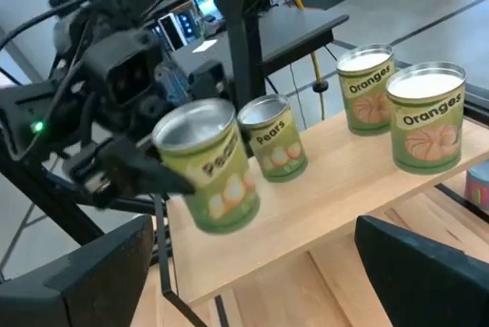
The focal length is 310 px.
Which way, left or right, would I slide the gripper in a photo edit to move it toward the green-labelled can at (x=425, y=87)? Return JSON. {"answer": "right"}
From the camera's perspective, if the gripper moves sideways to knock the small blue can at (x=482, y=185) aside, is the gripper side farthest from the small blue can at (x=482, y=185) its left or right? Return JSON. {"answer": "left"}
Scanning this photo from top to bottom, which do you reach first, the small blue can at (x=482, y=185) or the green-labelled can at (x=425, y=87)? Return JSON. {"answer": "the green-labelled can"}
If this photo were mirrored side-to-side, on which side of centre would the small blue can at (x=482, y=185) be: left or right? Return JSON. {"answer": "left"}
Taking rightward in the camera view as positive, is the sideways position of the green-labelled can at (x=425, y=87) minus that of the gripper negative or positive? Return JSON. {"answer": "positive"}
